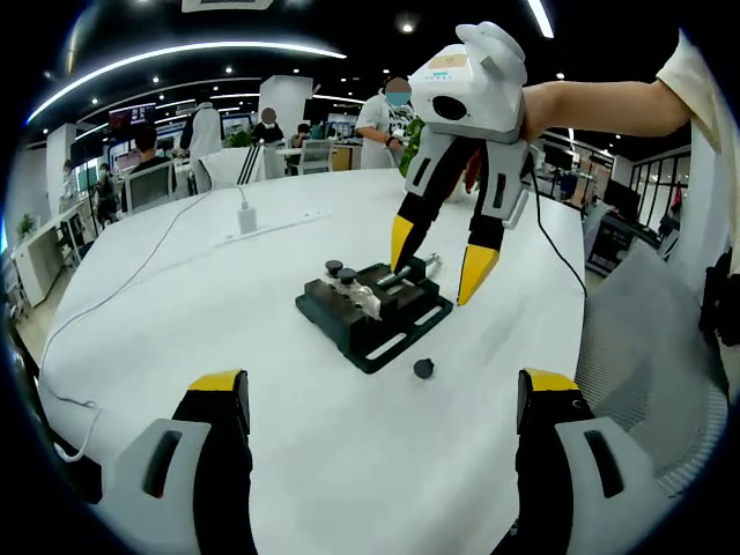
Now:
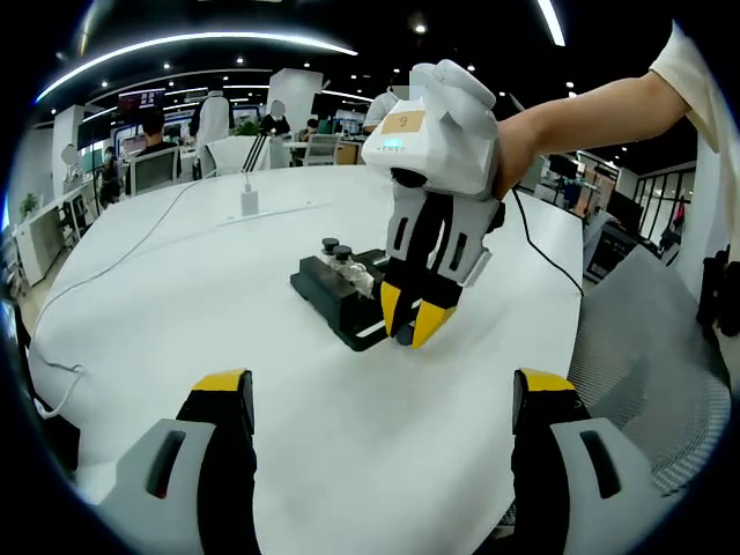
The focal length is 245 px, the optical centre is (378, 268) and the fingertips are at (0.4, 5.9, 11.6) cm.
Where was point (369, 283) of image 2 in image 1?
[376, 306]
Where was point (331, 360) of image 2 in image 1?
[341, 383]
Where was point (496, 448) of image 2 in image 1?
[502, 451]
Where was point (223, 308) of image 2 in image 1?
[230, 335]
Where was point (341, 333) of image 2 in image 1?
[351, 356]
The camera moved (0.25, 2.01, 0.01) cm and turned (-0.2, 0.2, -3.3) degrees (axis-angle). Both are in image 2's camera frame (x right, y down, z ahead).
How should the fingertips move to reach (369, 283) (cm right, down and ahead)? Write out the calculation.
Same point in image 1: (376, 306)
Lens distortion: small
Without the rotation = (376, 306) rotated by (0.2, -0.2, 3.3) degrees = (373, 305)
Shift in y = 305 - 283 = 22 px
Pixels from centre = 305 - 268 = 37 px
Depth = (focal length * move down - pixels from centre * move ahead) / shift = (245 * 2.01 - 37 * 0.01) / 22 = (492.45 - 0.37) / 22 = 492.08 / 22 = 22.4 cm
Right of the camera = (x - centre x) * depth / focal length = (369 - 378) * 22.4 / 245 = -0.8 cm
Down from the camera = (y - centre y) * depth / focal length = (283 - 268) * 22.4 / 245 = 1.4 cm
From the fingertips = (right, down, depth) - fingertips = (-0.8, 1.4, 22.4) - (0.4, 5.9, 11.6) = (-1.2, -4.5, 10.8) cm
Would closing now pinch that exact spot? no
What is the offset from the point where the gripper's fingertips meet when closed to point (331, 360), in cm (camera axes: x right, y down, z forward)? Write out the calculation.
Same point in image 1: (341, 383)
Lens distortion: too large to triangulate
Depth ~ 19.8 cm
Right of the camera ~ -4.1 cm
Down from the camera ~ 7.9 cm
From the fingertips = (right, down, depth) - fingertips = (-4.1, 7.9, 19.8) - (0.4, 5.9, 11.6) = (-4.5, 2.0, 8.2) cm
Would closing now pinch that exact spot? no
